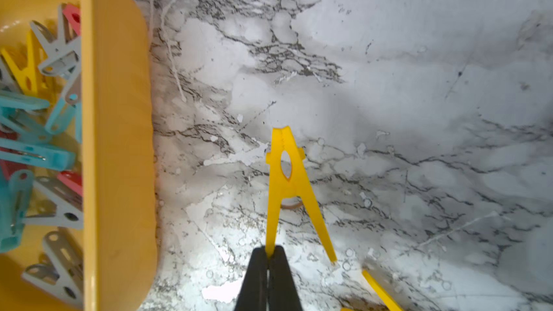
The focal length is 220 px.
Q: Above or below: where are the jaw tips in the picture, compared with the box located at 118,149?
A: below
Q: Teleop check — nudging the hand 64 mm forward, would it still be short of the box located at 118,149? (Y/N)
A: N
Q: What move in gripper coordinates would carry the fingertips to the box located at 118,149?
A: 78 mm to the left / 31 mm up / 36 mm forward
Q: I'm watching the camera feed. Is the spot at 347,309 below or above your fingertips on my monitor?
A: below
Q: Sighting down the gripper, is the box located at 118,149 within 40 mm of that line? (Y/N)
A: N
